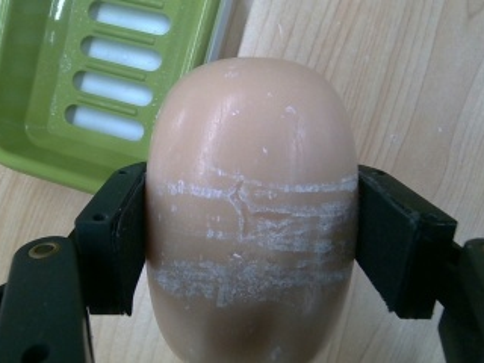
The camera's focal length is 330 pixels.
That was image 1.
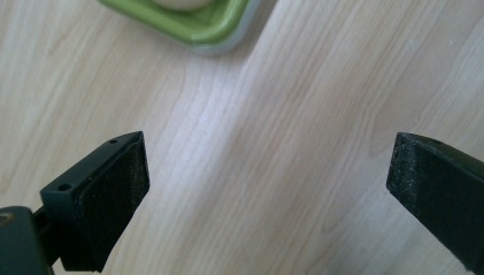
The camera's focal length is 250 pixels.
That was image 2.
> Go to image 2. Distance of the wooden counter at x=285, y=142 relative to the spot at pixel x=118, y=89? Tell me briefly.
Around 120 millimetres, point to point.
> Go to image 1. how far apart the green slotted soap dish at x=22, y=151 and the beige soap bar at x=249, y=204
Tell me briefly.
Close to 122 millimetres.
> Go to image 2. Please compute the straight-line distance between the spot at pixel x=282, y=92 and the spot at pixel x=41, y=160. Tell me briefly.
Straight line: 187 millimetres.
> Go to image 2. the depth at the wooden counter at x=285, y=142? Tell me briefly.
Somewhere near 162 millimetres.
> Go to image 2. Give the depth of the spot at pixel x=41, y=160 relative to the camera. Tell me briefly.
Around 188 millimetres.
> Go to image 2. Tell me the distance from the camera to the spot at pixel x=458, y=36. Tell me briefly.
Close to 141 millimetres.
